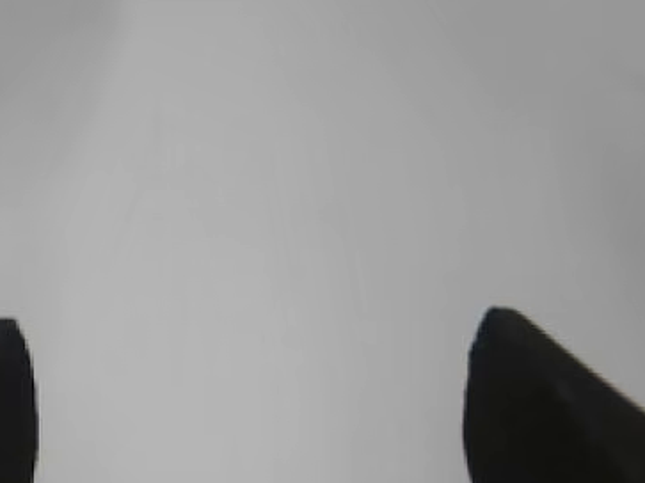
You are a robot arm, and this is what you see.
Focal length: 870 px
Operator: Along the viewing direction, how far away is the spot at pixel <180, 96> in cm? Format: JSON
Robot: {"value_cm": 42.4}
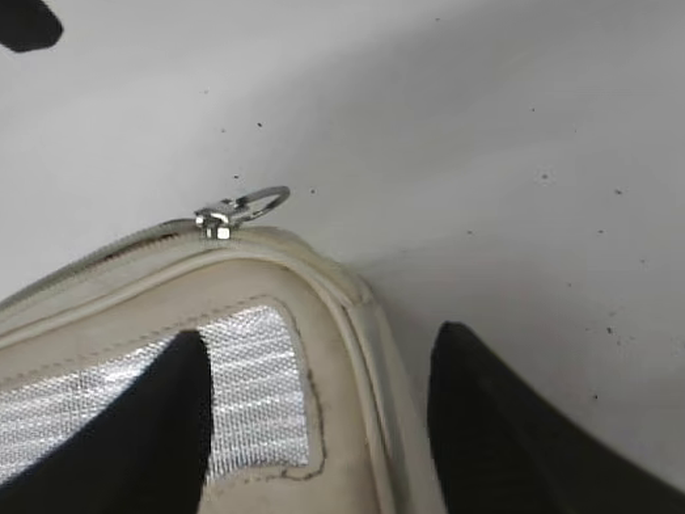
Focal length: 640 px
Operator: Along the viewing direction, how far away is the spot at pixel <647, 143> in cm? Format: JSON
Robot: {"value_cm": 26.9}
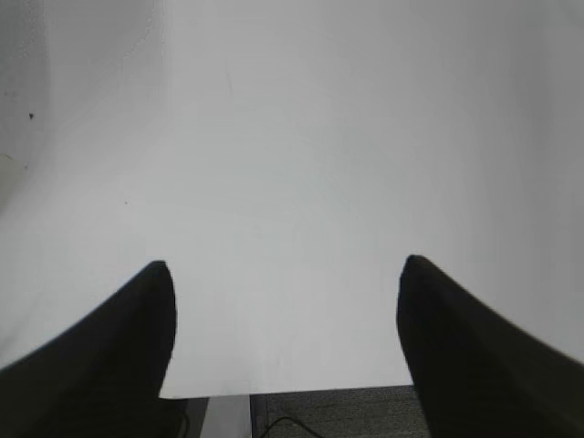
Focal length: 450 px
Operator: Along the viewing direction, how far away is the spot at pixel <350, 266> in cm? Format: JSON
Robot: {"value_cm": 33.3}
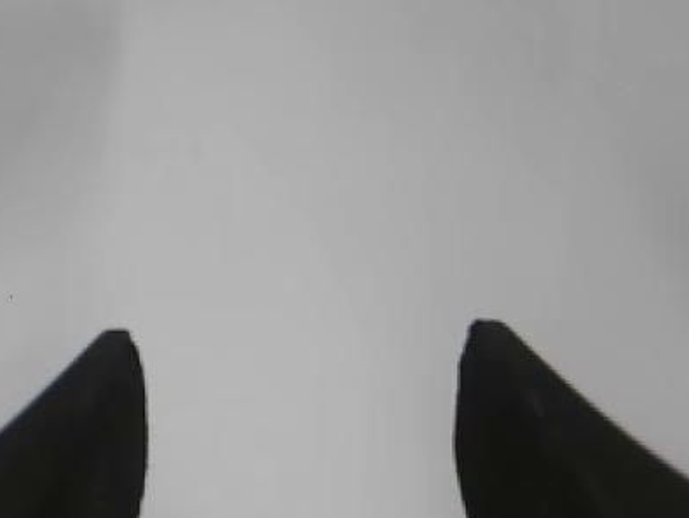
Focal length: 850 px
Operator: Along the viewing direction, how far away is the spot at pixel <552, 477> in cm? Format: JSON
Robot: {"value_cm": 8.5}
